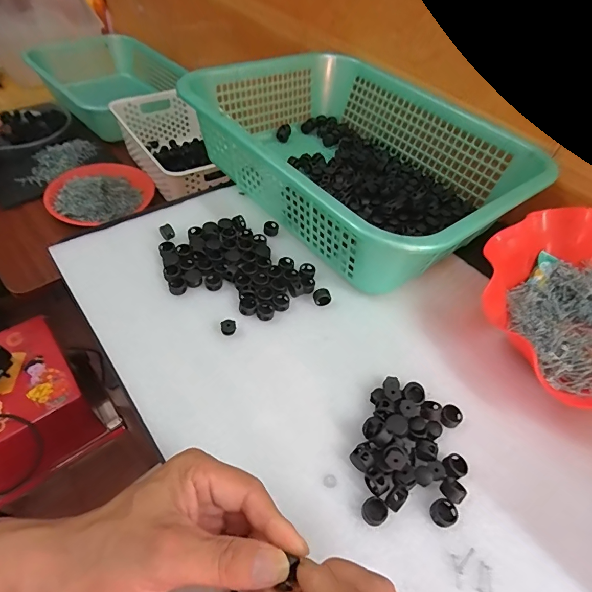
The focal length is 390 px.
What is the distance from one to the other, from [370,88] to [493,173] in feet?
0.77

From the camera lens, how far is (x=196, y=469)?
22.8cm

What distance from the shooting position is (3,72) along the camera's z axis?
111.6cm

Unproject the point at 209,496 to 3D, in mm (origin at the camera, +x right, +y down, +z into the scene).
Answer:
(-49, 114, 224)

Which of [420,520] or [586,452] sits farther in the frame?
[586,452]

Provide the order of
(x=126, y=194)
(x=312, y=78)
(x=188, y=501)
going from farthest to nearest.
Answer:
(x=126, y=194)
(x=312, y=78)
(x=188, y=501)

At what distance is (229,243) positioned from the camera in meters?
0.43

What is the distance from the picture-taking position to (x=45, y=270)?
663mm

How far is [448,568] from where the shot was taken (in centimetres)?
26.1

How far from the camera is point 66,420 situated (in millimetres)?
601

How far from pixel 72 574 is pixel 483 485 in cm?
27.5

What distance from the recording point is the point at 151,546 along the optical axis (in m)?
0.19

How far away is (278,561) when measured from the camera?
0.20 m

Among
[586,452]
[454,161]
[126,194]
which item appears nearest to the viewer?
[586,452]

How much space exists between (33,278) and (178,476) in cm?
57.7

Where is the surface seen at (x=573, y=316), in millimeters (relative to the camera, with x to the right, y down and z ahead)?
(279, 21, 396)

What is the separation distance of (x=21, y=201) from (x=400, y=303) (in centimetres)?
76.3

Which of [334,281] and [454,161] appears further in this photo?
[454,161]

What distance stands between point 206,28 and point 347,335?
136.1 centimetres

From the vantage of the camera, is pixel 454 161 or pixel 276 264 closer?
pixel 276 264

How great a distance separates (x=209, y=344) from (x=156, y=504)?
0.16 metres

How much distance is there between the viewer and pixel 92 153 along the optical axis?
0.90m

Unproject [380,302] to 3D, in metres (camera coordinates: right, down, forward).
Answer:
(0.086, 0.007, 0.405)
